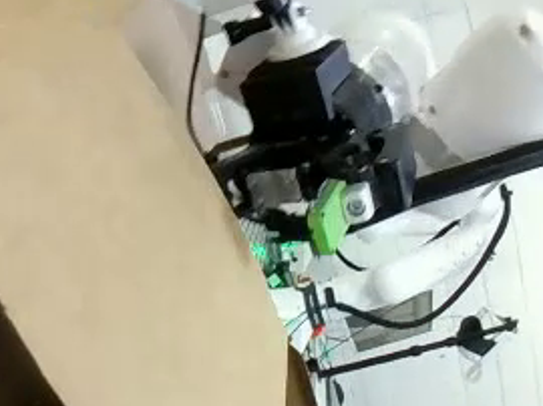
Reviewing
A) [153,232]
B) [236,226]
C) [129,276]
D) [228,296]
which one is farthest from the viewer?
[236,226]

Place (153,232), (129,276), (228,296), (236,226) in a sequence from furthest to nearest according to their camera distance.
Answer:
(236,226), (228,296), (153,232), (129,276)

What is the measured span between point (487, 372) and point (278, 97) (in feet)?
11.126

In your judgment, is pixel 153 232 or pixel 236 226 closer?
pixel 153 232

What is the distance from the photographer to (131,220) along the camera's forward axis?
0.685 ft

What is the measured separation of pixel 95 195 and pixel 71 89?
38mm

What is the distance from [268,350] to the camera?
0.304 meters

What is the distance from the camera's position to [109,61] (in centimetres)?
26.3

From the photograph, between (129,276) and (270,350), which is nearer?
(129,276)

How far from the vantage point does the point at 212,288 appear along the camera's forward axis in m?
0.262

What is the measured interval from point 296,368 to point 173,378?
0.646ft

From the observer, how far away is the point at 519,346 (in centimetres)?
345.6

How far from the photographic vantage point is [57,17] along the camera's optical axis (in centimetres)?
22.0

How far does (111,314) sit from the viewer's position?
6.49 inches

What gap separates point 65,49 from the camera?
21.9 centimetres

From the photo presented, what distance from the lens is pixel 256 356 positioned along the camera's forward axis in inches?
10.99

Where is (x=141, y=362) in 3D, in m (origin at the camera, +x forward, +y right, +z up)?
(0.170, -0.031, -0.038)

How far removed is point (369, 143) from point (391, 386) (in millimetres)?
3317

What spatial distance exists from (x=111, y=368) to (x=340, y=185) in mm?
231

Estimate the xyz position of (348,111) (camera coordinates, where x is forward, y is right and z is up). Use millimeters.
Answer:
(425, 46, 54)

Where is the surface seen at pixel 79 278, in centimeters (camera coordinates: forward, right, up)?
(15.8, -4.3, -1.7)

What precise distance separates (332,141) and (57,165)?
253 mm
